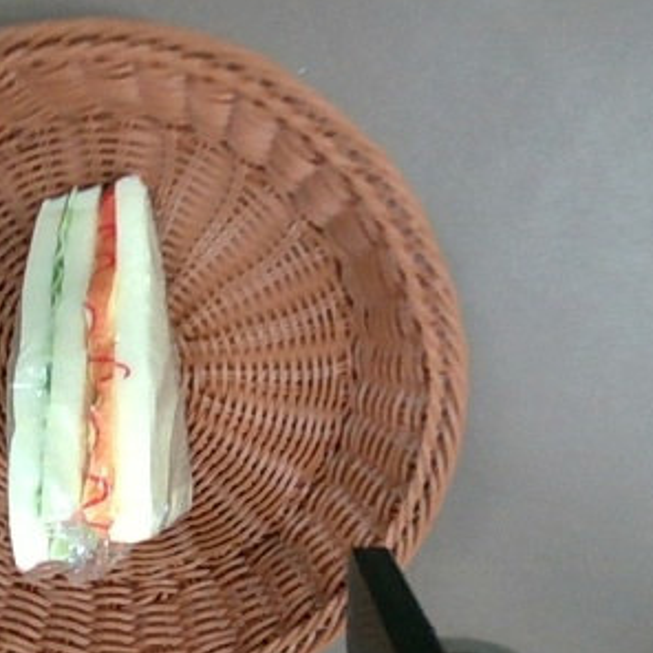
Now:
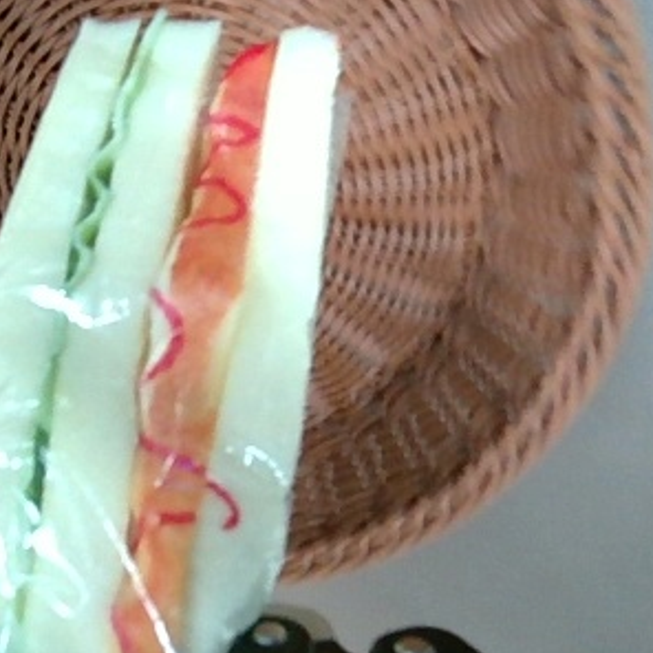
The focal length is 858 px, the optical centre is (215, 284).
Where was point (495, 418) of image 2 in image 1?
[389, 500]
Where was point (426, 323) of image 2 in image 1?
[325, 437]
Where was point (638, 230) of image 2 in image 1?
[452, 333]
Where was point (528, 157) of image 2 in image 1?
[369, 295]
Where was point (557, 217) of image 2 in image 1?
[396, 334]
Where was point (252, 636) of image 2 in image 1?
on the gripper
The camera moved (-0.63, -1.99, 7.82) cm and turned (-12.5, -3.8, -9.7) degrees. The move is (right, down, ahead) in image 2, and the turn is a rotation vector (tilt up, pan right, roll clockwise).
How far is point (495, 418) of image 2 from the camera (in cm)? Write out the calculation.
In image 1: (389, 500)
Lens distortion: small
Without the rotation = (389, 500) rotated by (12.5, 3.8, 9.7) degrees = (419, 341)
Disparity in y = 341 − 418 = -77 px
Pixels from centre = 341 − 284 = 57 px
Depth = (focal length × move down − pixels from centre × move ahead) / disparity = (858 × (-1.99) − 57 × 7.82) / (-77) = (-1707.42 − 445.74) / (-77) = -2153.16 / (-77) = 28.0 cm
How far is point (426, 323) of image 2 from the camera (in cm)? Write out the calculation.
In image 1: (325, 437)
Lens distortion: small
Without the rotation = (325, 437) rotated by (12.5, 3.8, 9.7) degrees = (369, 271)
Disparity in x = 369 − 426 = -57 px
Pixels from centre = 369 − 215 = 154 px
Depth = (focal length × move right − pixels from centre × move ahead) / disparity = (858 × (-0.63) − 154 × 7.82) / (-57) = (-540.54 − 1204.28) / (-57) = -1744.82 / (-57) = 30.6 cm
